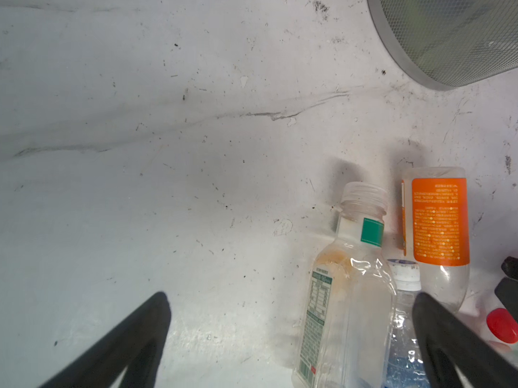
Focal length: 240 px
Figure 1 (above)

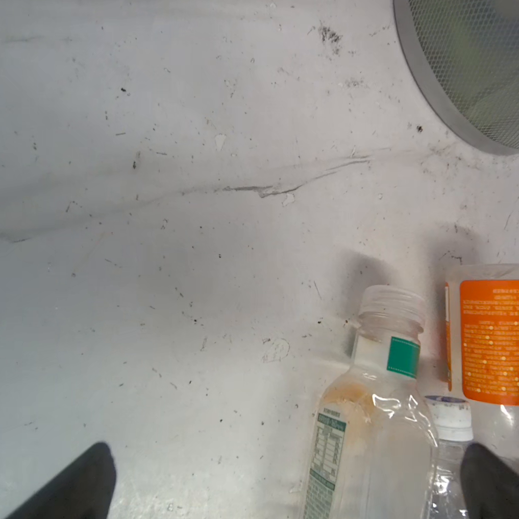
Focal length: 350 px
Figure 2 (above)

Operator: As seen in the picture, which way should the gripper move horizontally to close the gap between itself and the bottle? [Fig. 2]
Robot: right
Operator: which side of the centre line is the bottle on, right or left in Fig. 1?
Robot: right
